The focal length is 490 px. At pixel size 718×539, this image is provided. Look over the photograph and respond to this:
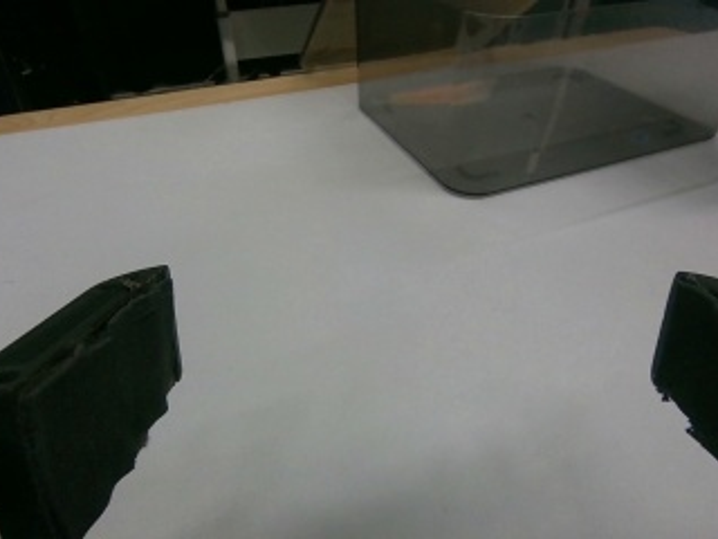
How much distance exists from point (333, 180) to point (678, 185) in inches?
8.44

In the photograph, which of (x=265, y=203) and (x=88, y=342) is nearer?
(x=88, y=342)

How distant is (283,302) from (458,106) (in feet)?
0.453

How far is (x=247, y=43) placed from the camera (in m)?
1.614

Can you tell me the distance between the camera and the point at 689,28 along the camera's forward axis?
0.870 feet

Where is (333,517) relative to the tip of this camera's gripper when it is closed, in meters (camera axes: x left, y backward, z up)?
(0.020, -0.038, -0.069)

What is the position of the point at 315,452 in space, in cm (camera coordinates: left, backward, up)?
(1.5, -16.7, -6.3)

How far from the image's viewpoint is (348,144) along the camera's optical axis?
0.340 m

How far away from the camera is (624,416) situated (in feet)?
0.576

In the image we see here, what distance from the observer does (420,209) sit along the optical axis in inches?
10.96

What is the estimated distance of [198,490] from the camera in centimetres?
15.8

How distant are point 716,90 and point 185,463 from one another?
1.220 feet

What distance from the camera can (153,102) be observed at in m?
0.417

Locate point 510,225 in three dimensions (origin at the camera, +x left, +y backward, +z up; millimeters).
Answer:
(-83, -265, 24)

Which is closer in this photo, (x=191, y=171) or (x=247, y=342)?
(x=247, y=342)

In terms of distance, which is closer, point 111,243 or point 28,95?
point 111,243

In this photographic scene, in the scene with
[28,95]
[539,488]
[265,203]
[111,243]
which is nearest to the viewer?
[539,488]

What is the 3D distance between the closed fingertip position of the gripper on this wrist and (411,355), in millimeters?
90

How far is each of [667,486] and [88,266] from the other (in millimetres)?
261

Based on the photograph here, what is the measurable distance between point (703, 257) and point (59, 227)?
34.1cm

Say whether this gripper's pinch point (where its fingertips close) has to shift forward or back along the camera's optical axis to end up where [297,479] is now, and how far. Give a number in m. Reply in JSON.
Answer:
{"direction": "forward", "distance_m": 0.047}

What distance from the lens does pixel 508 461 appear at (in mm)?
164

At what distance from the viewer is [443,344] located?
0.203 metres

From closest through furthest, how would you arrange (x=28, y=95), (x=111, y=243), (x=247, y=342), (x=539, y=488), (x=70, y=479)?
(x=70, y=479), (x=539, y=488), (x=247, y=342), (x=111, y=243), (x=28, y=95)

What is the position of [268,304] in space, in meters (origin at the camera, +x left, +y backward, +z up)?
(0.041, -0.221, -0.016)

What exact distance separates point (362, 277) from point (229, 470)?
106 millimetres

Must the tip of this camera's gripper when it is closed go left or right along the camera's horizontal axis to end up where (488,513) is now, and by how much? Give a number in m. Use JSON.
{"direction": "right", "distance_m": 0.028}
